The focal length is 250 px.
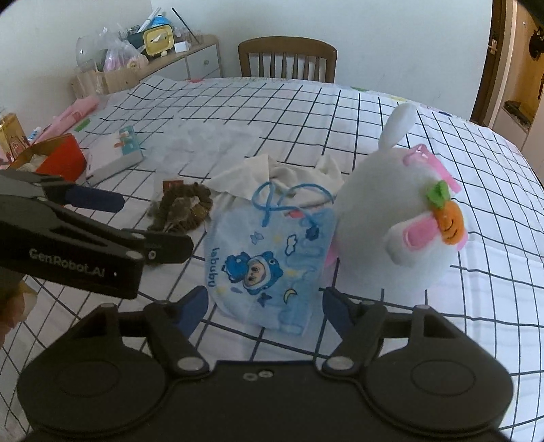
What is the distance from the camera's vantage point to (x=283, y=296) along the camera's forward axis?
0.161 m

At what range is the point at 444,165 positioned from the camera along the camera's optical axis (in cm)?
26.8

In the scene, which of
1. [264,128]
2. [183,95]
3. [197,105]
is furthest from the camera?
[183,95]

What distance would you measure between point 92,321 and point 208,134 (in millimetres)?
308

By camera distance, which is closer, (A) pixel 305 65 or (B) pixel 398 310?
(B) pixel 398 310

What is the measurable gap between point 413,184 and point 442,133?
1.059 feet

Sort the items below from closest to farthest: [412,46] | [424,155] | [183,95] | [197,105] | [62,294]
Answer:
[424,155], [62,294], [197,105], [183,95], [412,46]

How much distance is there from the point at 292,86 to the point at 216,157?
0.271m

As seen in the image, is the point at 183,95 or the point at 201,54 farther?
the point at 201,54

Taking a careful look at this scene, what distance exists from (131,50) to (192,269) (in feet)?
2.894

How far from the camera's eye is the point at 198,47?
841 mm

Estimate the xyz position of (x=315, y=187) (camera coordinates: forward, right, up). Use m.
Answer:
(0.223, 0.043, 0.040)

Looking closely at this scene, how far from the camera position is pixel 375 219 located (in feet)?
0.431

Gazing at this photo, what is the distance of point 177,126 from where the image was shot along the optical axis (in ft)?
1.177

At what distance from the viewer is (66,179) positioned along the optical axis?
0.921 feet

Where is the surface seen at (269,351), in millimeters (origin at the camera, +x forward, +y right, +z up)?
(150, 2, -76)

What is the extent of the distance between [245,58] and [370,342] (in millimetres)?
1199

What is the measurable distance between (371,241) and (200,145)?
261 millimetres

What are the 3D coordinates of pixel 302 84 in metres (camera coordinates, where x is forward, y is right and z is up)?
(0.446, 0.072, 0.298)

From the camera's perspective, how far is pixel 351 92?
0.417 m

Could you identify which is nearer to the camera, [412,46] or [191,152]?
[191,152]

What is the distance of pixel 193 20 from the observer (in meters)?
0.870

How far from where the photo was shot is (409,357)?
0.054m
